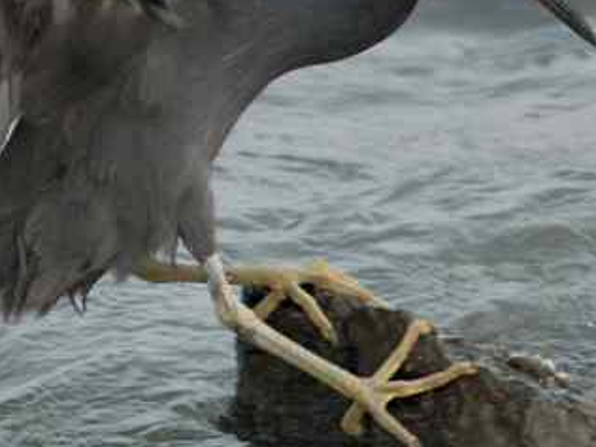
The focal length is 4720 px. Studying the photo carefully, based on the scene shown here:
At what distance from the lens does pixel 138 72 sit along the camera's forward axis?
1043 cm

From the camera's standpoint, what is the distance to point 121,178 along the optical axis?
1061cm

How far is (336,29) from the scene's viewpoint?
1103 centimetres

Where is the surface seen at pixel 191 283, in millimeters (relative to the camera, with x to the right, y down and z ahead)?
(-275, 156, 12158)

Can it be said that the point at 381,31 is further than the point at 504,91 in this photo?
No

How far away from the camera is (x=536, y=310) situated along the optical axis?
11827 millimetres

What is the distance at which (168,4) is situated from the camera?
10244 millimetres

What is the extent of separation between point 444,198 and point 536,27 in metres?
2.68

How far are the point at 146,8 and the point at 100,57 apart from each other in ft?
0.70

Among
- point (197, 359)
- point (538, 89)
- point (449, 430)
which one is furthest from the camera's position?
point (538, 89)

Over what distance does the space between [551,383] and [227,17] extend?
4.64ft

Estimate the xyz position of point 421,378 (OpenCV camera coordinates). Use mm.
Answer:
(263, 329, 10045)

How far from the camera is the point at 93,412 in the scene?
1111 centimetres

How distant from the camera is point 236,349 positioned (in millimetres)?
11066

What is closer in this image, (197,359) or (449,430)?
(449,430)

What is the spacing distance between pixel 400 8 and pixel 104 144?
0.93m

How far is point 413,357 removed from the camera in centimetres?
1017

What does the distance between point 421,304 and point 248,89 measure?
51.3 inches

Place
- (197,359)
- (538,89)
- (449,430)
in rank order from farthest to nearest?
1. (538,89)
2. (197,359)
3. (449,430)

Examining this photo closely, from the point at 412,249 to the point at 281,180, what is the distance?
4.20ft

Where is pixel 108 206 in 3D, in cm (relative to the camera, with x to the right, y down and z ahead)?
(-43, -4, 1066)

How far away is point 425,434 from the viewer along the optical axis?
9937 millimetres

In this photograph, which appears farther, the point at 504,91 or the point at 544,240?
the point at 504,91
